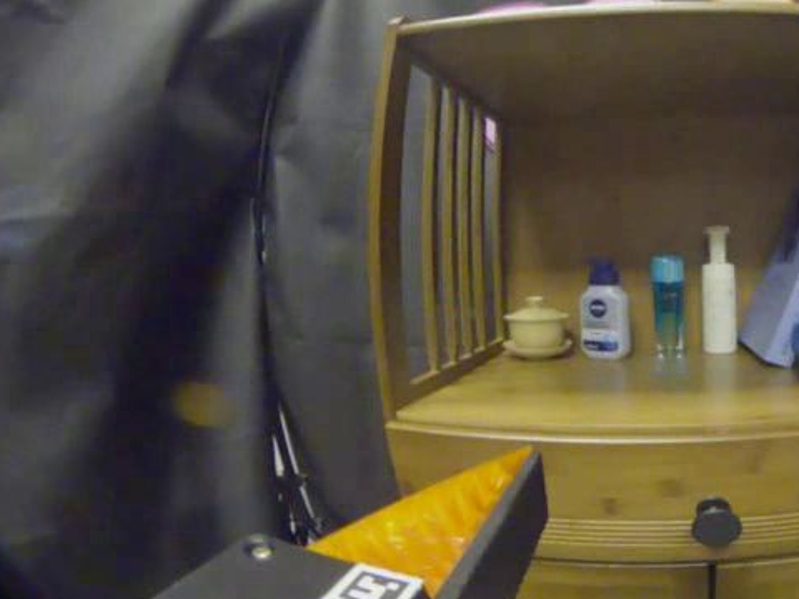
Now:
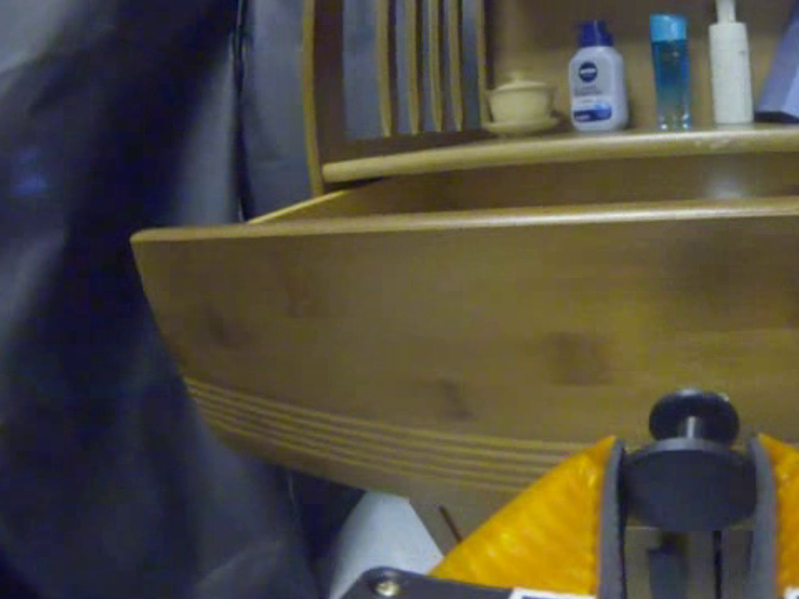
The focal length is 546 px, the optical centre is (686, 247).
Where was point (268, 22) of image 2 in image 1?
[291, 200]
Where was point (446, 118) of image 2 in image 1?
[474, 340]
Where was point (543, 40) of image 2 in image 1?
[554, 261]
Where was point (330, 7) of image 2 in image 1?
[388, 264]
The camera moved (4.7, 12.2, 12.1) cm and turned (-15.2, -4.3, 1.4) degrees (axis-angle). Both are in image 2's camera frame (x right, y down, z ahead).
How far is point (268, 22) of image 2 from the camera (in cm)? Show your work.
Match in image 1: (291, 200)
Lens distortion: too large to triangulate
Estimated depth: about 56.0 cm
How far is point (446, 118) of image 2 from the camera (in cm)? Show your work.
Match in image 1: (474, 340)
Lens distortion: too large to triangulate
Estimated depth: about 55.6 cm
